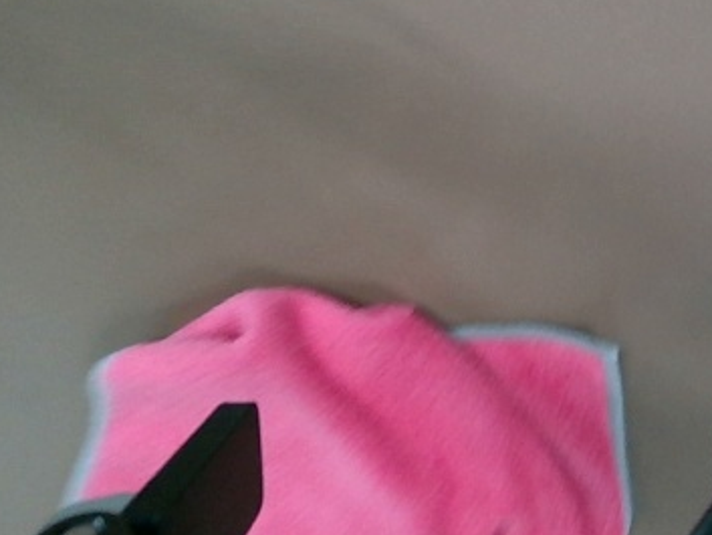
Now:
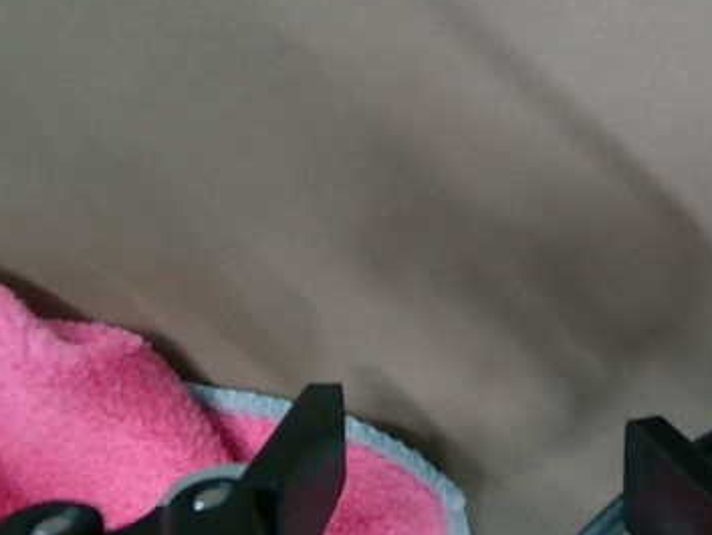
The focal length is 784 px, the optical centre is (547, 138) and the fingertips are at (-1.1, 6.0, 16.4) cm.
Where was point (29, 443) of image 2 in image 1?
[367, 374]
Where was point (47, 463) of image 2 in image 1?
[379, 383]
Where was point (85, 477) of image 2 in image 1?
[401, 389]
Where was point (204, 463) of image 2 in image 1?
[460, 367]
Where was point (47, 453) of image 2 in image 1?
[378, 378]
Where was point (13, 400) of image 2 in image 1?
[353, 353]
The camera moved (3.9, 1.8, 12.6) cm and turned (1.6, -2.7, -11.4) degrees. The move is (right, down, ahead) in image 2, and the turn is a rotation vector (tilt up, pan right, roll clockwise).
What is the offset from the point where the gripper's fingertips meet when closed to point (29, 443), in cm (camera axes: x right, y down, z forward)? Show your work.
Same point in image 1: (367, 374)
Lens distortion: small
With the camera's turn undone = (367, 374) rotated by (-1.6, 2.7, 11.4) degrees = (359, 359)
Parallax in x = 359 - 29 = 330 px
Pixels from centre = 359 - 547 = -188 px
Depth = (focal length * move right - pixels from centre * move ahead) / parallax = (784 * 3.9 - (-188) * 12.6) / 330 = (3057.6 - (-2368.8)) / 330 = 5426.4 / 330 = 16.4 cm
Right of the camera ≈ -11.0 cm
Down from the camera ≈ 6.5 cm
From the fingertips = (right, down, depth) - fingertips = (-11.0, 6.5, 16.4) - (-1.1, 6.0, 16.4) = (-9.9, 0.5, 0.0) cm
Between the fingers? no
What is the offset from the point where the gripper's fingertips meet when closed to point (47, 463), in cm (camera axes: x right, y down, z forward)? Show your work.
Same point in image 1: (379, 383)
Lens distortion: small
With the camera's turn undone = (379, 383) rotated by (-1.6, 2.7, 11.4) degrees = (369, 370)
Parallax in x = 369 - 47 = 322 px
Pixels from centre = 369 - 547 = -178 px
Depth = (focal length * move right - pixels from centre * move ahead) / parallax = (784 * 3.9 - (-178) * 12.6) / 322 = (3057.6 - (-2242.8)) / 322 = 5300.4 / 322 = 16.5 cm
Right of the camera ≈ -10.7 cm
Down from the camera ≈ 6.9 cm
From the fingertips = (right, down, depth) - fingertips = (-10.7, 6.9, 16.5) - (-1.1, 6.0, 16.4) = (-9.6, 0.9, 0.1) cm
Between the fingers? no
